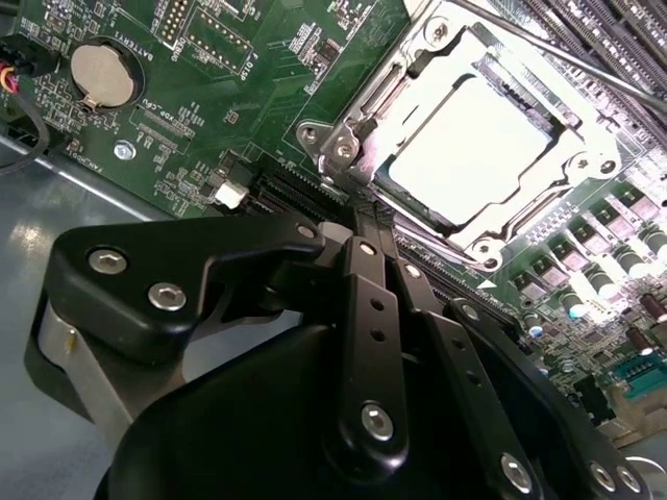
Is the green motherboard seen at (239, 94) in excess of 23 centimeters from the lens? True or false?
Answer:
false
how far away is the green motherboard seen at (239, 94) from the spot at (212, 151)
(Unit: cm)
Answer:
2.4 centimeters
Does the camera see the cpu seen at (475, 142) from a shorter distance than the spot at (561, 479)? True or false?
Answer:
false
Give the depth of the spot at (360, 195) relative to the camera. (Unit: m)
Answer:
0.156 meters
